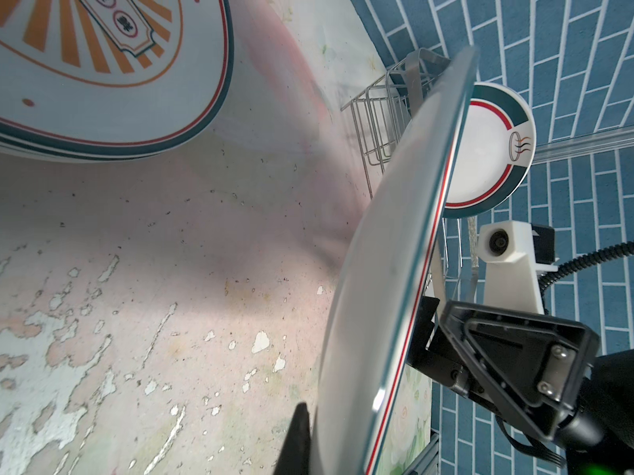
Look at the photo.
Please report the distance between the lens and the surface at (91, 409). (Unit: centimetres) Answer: about 14.6 centimetres
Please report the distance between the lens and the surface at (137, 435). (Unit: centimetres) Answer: about 16.2 centimetres
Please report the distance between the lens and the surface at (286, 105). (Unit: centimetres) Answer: about 29.4 centimetres
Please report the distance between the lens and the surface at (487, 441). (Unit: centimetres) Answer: about 65.2 centimetres
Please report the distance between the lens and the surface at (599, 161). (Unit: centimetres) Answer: about 67.6 centimetres
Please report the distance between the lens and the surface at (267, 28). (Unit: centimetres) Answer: about 28.0 centimetres
